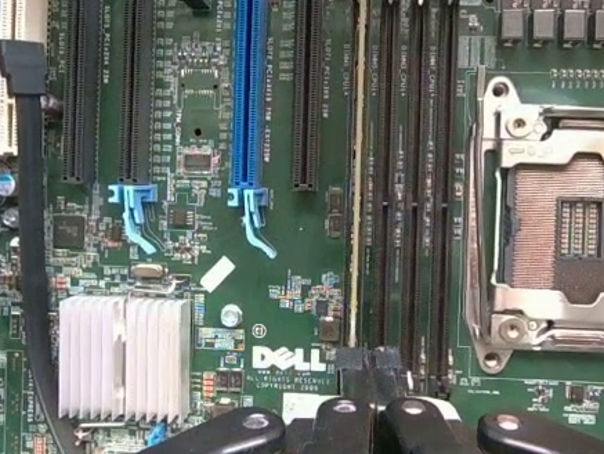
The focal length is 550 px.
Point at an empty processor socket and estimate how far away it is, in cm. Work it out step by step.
Pixel: (579, 230)
Opposite edges: (579, 351), (585, 108)
Span in pixels = sqrt((585 - 579)^2 + (351 - 108)^2) = 243 px
Physical span: about 8.3 cm
Depth = focal length * physical span / span in pixels = 550 * 8.3 / 243 = 18.8 cm
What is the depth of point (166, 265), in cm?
19.7
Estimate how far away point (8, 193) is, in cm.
19.2
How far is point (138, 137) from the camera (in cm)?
19.2
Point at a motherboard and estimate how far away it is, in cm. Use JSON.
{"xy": [209, 98], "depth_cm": 19.6}
